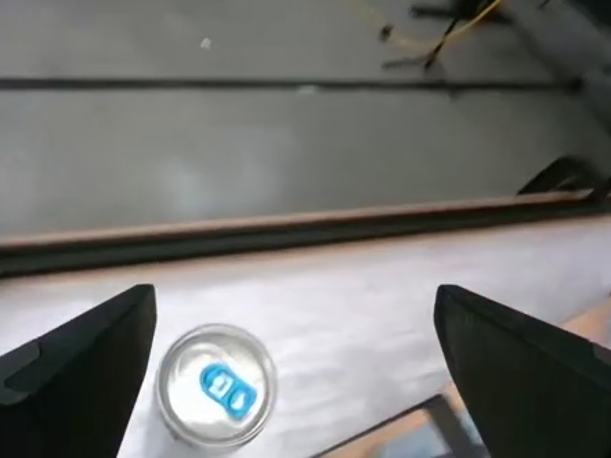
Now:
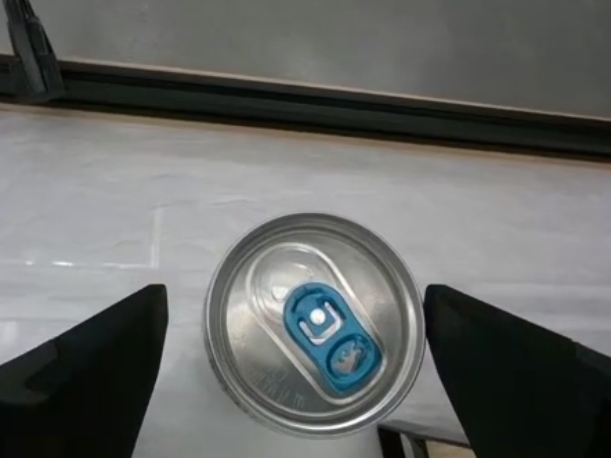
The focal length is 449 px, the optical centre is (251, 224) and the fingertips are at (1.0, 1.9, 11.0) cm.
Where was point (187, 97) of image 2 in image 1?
[102, 254]
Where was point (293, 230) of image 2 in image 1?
[199, 337]
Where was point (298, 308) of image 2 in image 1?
[207, 378]
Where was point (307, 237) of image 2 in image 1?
[208, 339]
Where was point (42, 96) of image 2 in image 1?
out of view
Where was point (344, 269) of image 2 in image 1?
[231, 353]
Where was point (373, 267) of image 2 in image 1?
[246, 348]
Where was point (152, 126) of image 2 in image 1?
[78, 281]
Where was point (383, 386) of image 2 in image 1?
[260, 413]
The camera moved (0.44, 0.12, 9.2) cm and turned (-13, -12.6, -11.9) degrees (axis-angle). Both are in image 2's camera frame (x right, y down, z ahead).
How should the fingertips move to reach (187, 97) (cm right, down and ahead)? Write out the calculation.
Same point in image 1: (102, 254)
Lens distortion: small
Corrected for the turn = (102, 254) rotated by (13, 12.6, 11.9) degrees = (211, 132)
Shift in y = 132 - 97 = 35 px
Pixels from centre = 132 - 224 = -92 px
Depth = (focal length * move down - pixels from centre * move ahead) / shift = (449 * 0.12 - (-92) * 9.2) / 35 = (53.88 - (-846.4)) / 35 = 900.28 / 35 = 25.7 cm
Right of the camera = (x - centre x) * depth / focal length = (187 - 251) * 25.7 / 449 = -3.7 cm
Down from the camera = (y - centre y) * depth / focal length = (97 - 224) * 25.7 / 449 = -7.3 cm
From the fingertips = (right, down, depth) - fingertips = (-3.7, -7.3, 25.7) - (1.0, 1.9, 11.0) = (-4.7, -9.2, 14.7) cm
Is that point where the fingertips would close? no
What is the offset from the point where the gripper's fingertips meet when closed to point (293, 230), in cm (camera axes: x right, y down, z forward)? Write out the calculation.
Same point in image 1: (199, 337)
Lens distortion: small
Corrected for the turn = (199, 337) rotated by (13, 12.6, 11.9) degrees = (287, 230)
Shift in x = 287 - 293 = -6 px, too small to triangulate
Estimated depth ≈ 10.7 cm
Right of the camera = (x - centre x) * depth / focal length = (293 - 251) * 10.7 / 449 = 1.0 cm
Down from the camera = (y - centre y) * depth / focal length = (230 - 224) * 10.7 / 449 = 0.1 cm
From the fingertips = (right, down, depth) - fingertips = (1.0, 0.1, 10.7) - (1.0, 1.9, 11.0) = (0.0, -1.8, -0.3) cm
Is that point where the fingertips would close? maybe
